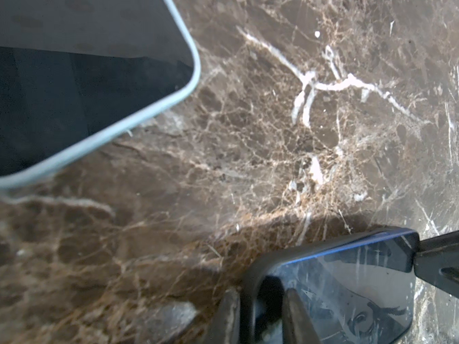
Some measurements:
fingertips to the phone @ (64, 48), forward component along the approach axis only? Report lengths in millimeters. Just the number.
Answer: 10
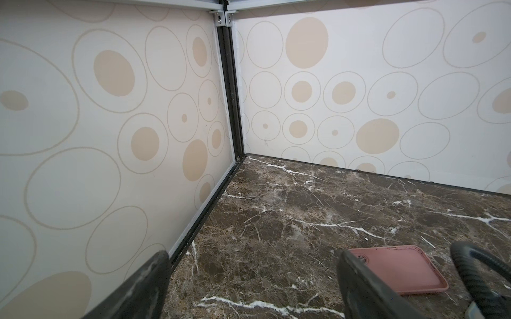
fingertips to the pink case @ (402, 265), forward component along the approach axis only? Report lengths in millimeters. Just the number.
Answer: 150
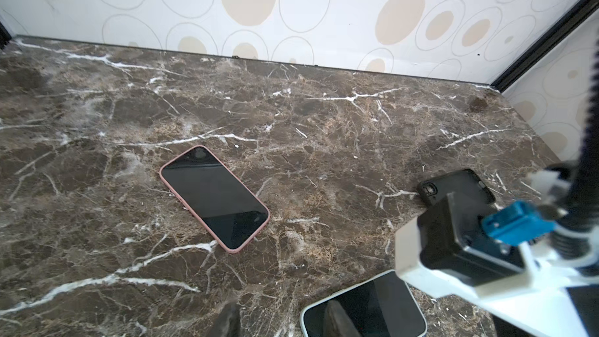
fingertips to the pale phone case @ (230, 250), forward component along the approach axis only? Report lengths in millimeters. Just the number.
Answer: 147
